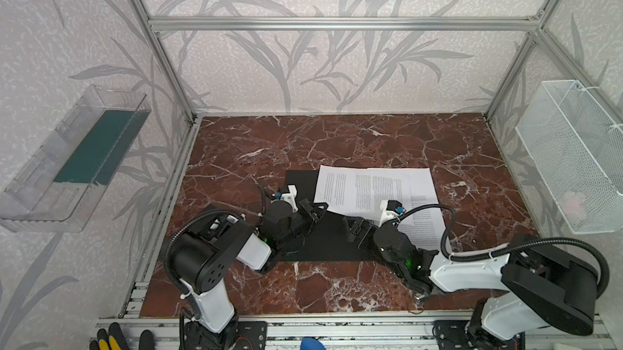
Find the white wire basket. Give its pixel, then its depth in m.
(585, 178), 0.806 m
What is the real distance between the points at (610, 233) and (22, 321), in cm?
124.2
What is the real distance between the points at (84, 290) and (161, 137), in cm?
50.3
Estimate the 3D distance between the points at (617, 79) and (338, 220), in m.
0.754
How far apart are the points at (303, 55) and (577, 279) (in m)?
0.914
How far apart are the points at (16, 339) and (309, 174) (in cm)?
74.9
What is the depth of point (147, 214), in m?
1.001
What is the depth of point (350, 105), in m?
1.249
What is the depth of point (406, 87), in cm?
119.1
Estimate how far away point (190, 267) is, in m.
0.475
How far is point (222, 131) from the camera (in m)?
1.188
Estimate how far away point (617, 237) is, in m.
0.732
